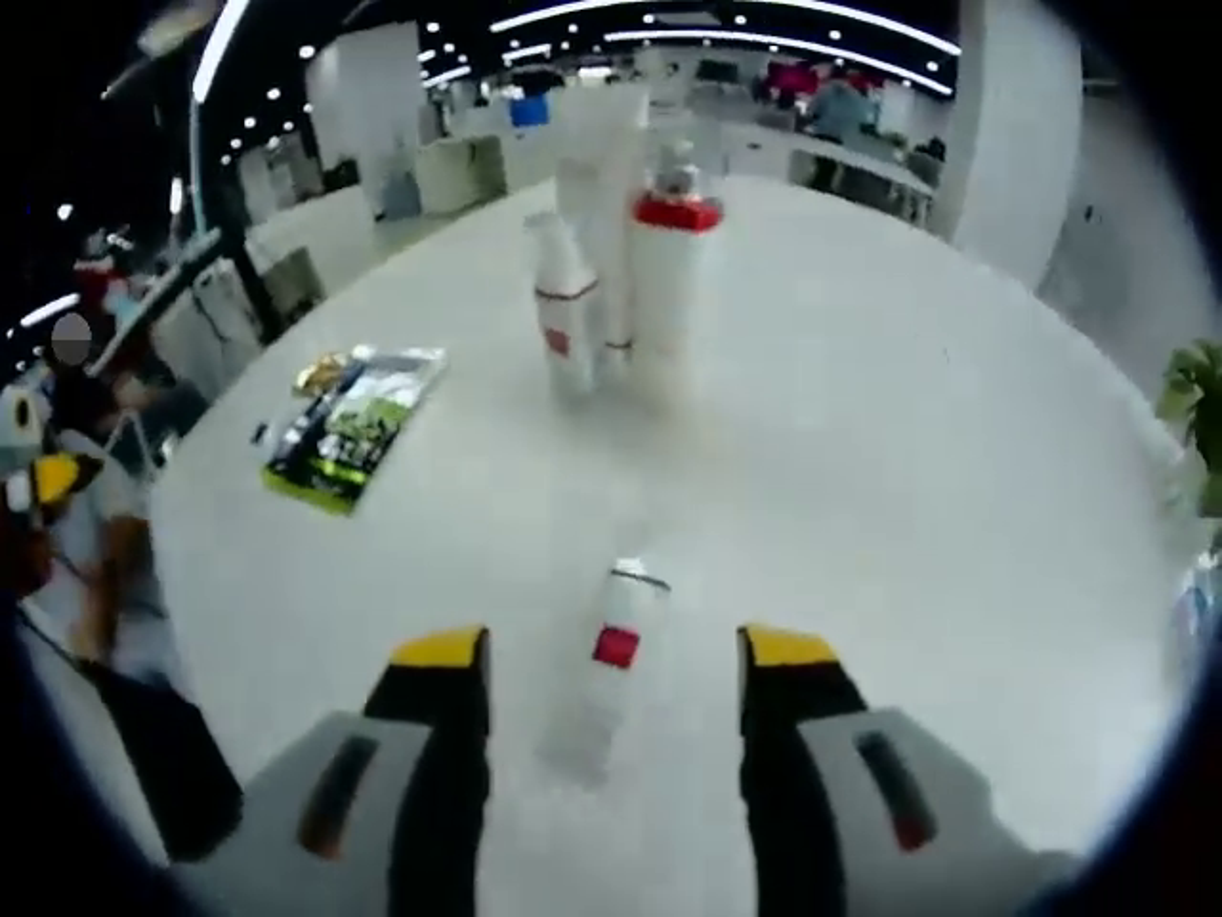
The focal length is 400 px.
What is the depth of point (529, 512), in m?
0.209
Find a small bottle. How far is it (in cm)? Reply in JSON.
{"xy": [566, 291], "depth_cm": 18.6}
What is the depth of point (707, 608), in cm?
17.1
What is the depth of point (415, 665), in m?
0.078
